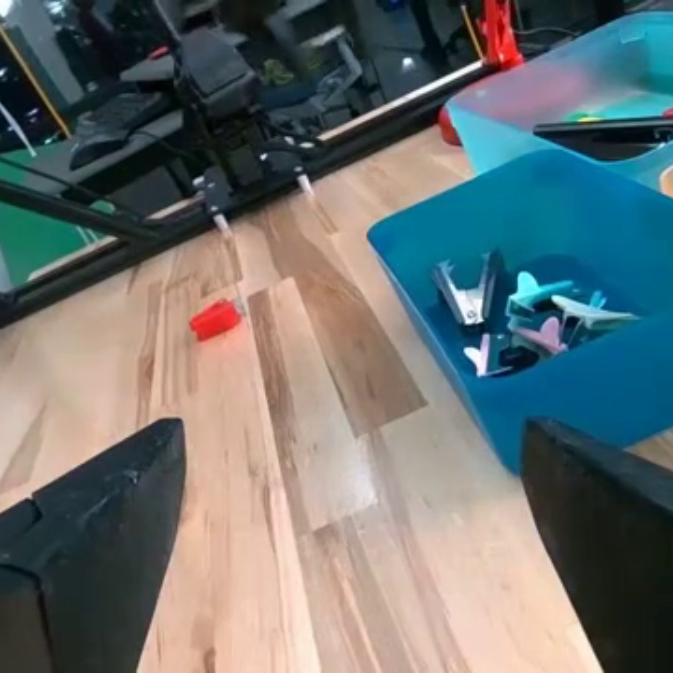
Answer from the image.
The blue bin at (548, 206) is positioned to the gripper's right.
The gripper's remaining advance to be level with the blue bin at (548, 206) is 11.4 inches.
